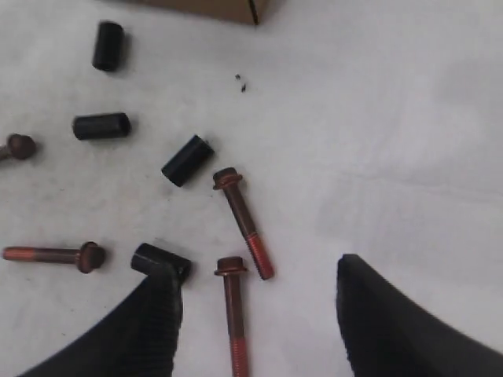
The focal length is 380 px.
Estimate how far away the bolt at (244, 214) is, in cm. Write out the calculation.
Actual span ≈ 7.0 cm
Endpoints: (221, 170), (274, 269)
Span in pixels = √((274 - 221)² + (269 - 170)²) = 112 px
Depth = focal length · actual span / span in pixels = 380 · 7.0 / 112 = 23.8 cm
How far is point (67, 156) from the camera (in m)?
0.27
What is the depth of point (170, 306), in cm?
10.4
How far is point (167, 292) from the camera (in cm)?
10.2
